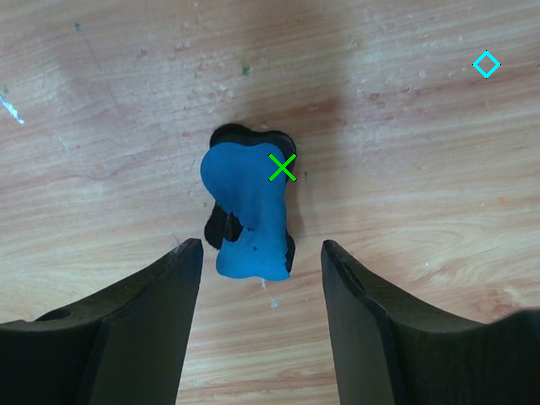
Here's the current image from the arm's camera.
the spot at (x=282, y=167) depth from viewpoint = 14.6 cm
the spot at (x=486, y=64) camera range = 13.9 cm
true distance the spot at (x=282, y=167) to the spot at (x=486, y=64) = 8.9 cm
